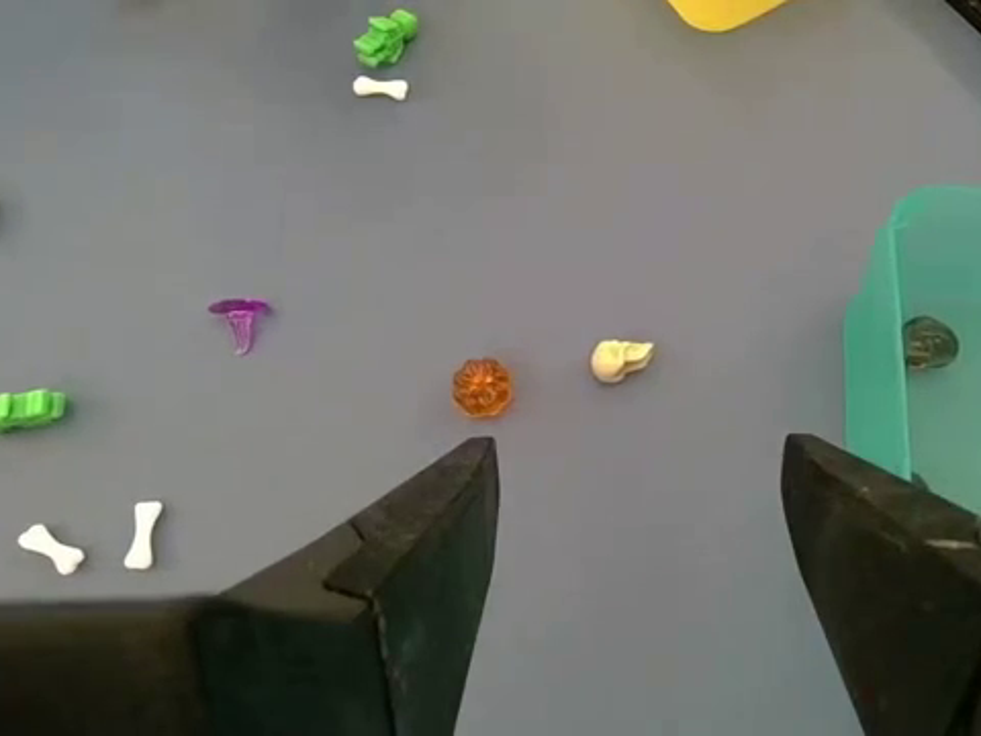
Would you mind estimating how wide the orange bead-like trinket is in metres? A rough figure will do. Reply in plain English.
To fit around the orange bead-like trinket, the fingers should spread 0.02 m.
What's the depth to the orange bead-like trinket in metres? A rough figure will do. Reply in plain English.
The distance between the lens and the orange bead-like trinket is 0.26 m.
